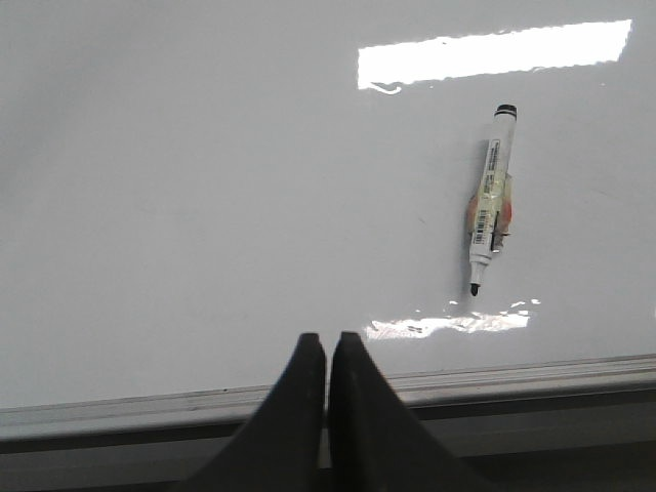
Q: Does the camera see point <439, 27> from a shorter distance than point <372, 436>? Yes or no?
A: No
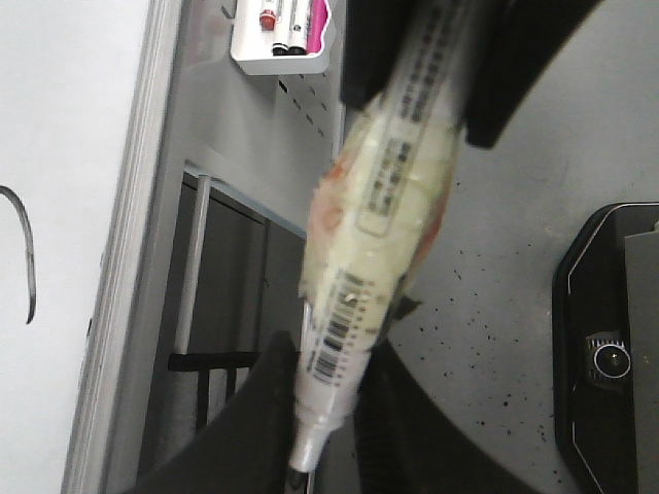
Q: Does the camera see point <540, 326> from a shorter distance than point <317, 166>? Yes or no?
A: No
